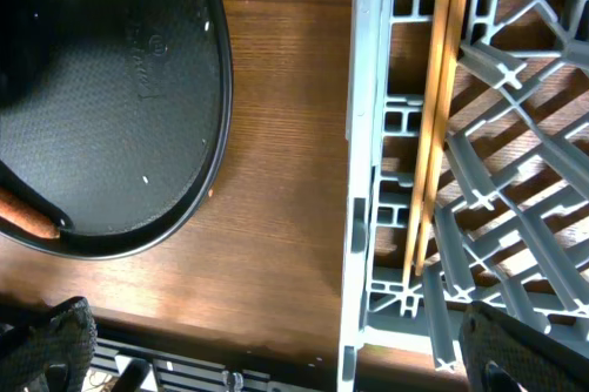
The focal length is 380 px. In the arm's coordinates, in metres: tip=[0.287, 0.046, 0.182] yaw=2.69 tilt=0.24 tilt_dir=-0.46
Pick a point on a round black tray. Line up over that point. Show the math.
Round black tray: at (108, 155)
Going straight down, the gripper lands at: (339, 119)
Error right in the picture ≈ -0.192 m
Error up in the picture ≈ -0.046 m
Picture right, in the arm's axes = (cos(yaw), sin(yaw)) = (cos(2.69), sin(2.69)) = (-0.900, 0.436)
Picture up, in the arm's axes = (-sin(yaw), cos(yaw)) = (-0.436, -0.900)
Move = error right × picture right + error up × picture up = -0.192 × (-0.900, 0.436) + (-0.046) × (-0.436, -0.900) = (0.193, -0.042) m
New position = tip + move = (0.287, 0.046) + (0.193, -0.042) = (0.480, 0.004) m
Distance to move = √(0.193² + (-0.042)²) = 0.198 m
Already lined up (within 0.02 m)? 0.198 ≥ 0.02, so no
